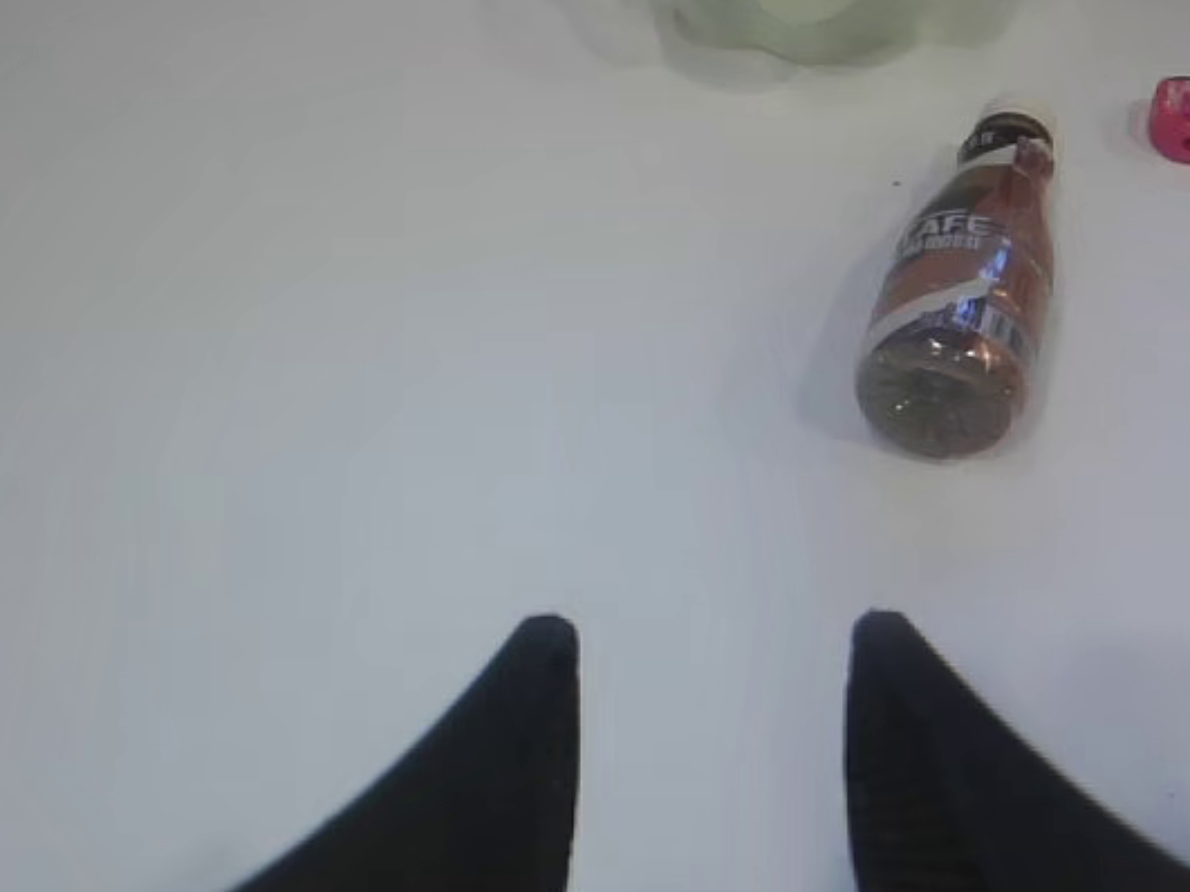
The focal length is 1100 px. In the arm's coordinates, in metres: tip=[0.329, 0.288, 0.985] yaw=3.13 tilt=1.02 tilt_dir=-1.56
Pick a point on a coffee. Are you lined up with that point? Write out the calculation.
Coffee: pixel (960, 305)
Spot straight below the gripper: below the image
Offset right in the image ≈ 0.079 m
Offset up in the image ≈ 0.199 m
Image right, in the arm's axes = (cos(yaw), sin(yaw)) = (cos(3.13), sin(3.13)) = (-1.000, 0.012)
Image up, in the arm's axes = (-sin(yaw), cos(yaw)) = (-0.012, -1.000)
Move = offset right · image right + offset up · image up = 0.079 · (-1.000, 0.012) + 0.199 · (-0.012, -1.000) = (-0.081, -0.198) m
Goal = tip + move = (0.329, 0.288) + (-0.081, -0.198) = (0.248, 0.090) m
Distance to move = √((-0.081)² + (-0.198)²) = 0.214 m
Lined up (within 0.02 m)? 0.214 ≥ 0.02, so no
